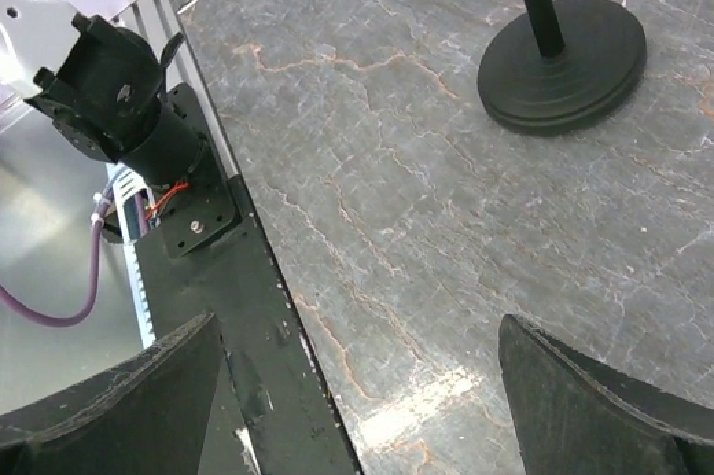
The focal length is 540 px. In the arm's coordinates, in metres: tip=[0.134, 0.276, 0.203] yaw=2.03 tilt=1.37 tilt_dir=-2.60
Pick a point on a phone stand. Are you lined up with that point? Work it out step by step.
Phone stand: at (563, 63)
Where the gripper would land if lowered vertically: (490, 433)
Gap right in the picture ≈ 0.083 m
Gap up in the picture ≈ 0.231 m
Picture right, in the arm's axes = (cos(yaw), sin(yaw)) = (cos(2.03), sin(2.03)) = (-0.443, 0.896)
Picture up, in the arm's axes = (-sin(yaw), cos(yaw)) = (-0.896, -0.443)
Move = gap right * picture right + gap up * picture up = 0.083 * (-0.443, 0.896) + 0.231 * (-0.896, -0.443) = (-0.244, -0.028) m
New position = tip + move = (0.134, 0.276) + (-0.244, -0.028) = (-0.110, 0.248) m
Distance to move = sqrt((-0.244)^2 + (-0.028)^2) = 0.246 m
Lined up (within 0.02 m)? 0.246 >= 0.02, so no
